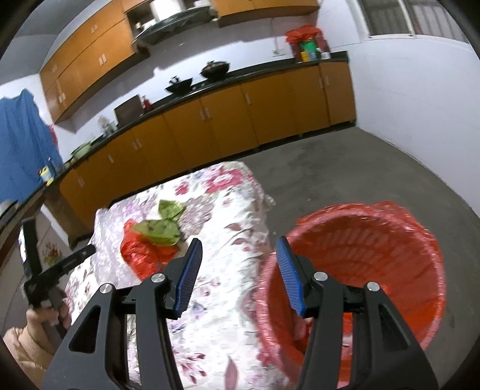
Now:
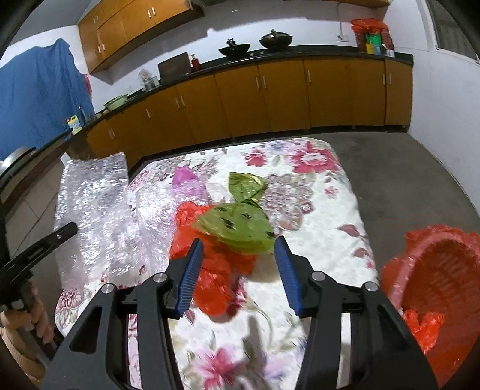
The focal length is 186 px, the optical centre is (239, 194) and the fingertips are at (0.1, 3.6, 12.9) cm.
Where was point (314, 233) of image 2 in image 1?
[208, 234]
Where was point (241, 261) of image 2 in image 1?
[160, 255]
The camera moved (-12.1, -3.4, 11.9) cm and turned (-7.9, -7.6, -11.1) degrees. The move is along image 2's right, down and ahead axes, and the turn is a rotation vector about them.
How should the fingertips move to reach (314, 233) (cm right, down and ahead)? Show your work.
In image 1: (208, 234)
Lens distortion: too large to triangulate
Depth ≈ 23.1 cm
Right of the camera ≈ 10.1 cm
Down from the camera ≈ 5.2 cm
From the fingertips = (right, down, depth) - fingertips = (10.1, 5.2, 23.1) - (0.1, 3.6, 12.9) = (10.0, 1.6, 10.2) cm
Between the fingers? no
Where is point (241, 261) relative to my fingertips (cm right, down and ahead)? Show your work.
In image 1: (160, 255)
Lens distortion: too large to triangulate
Depth ≈ 20.0 cm
Right of the camera ≈ 0.1 cm
Down from the camera ≈ 7.5 cm
From the fingertips = (right, down, depth) - fingertips = (0.1, 7.5, 20.0) - (0.1, 3.6, 12.9) = (0.0, 3.9, 7.1) cm
Between the fingers? no
